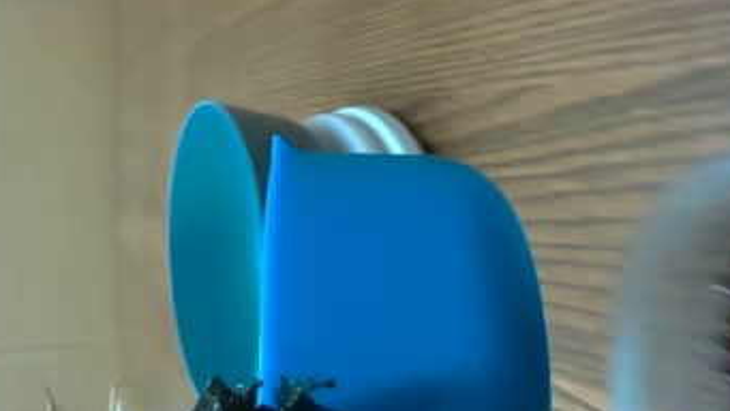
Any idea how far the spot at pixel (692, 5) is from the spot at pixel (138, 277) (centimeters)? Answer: 85 cm
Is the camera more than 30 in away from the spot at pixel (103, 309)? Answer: yes
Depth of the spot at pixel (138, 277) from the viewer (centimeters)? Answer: 96 cm
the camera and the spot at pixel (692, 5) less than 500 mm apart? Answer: yes
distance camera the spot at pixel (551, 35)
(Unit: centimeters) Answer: 29 cm
